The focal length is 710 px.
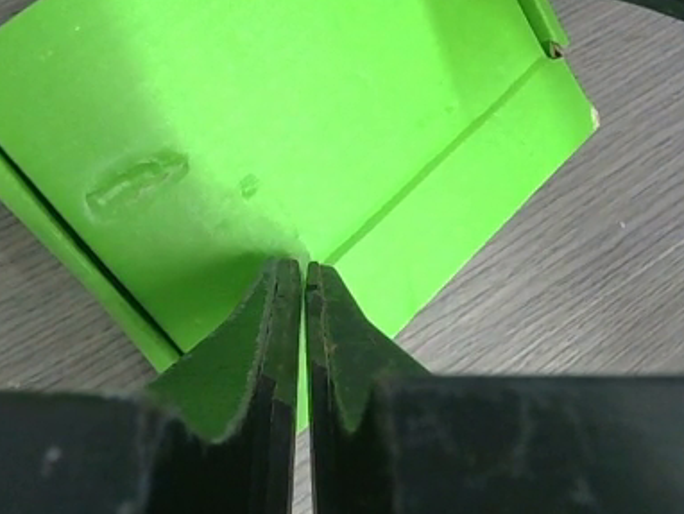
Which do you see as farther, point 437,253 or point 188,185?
point 437,253

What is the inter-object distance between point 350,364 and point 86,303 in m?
0.09

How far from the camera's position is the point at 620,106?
0.742 feet

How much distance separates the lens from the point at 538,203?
0.22 meters

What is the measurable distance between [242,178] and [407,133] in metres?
0.04

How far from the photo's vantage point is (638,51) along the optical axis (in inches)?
8.92

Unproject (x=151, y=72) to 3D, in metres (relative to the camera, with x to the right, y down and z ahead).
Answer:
(-0.037, -0.036, 0.133)

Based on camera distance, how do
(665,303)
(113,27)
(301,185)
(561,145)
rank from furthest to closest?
1. (665,303)
2. (561,145)
3. (301,185)
4. (113,27)

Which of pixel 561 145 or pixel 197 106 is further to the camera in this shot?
pixel 561 145

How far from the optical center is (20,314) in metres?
0.15

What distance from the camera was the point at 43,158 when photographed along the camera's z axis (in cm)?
12.6

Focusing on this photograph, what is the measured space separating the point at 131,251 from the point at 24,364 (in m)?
0.04

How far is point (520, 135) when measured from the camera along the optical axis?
17.7 cm

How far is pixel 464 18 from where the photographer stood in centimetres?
16.4

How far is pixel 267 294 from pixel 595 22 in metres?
0.15

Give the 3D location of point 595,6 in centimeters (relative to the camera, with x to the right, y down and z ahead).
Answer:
(7.9, -7.8, 21.5)

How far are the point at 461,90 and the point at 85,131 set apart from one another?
0.287ft

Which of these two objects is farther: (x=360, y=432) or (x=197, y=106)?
(x=197, y=106)

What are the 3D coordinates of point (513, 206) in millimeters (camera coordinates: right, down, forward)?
(43, -13, 179)

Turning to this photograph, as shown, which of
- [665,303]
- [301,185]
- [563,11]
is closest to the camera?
[301,185]

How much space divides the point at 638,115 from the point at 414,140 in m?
0.11

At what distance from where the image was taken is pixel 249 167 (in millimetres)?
146

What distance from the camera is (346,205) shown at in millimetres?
158
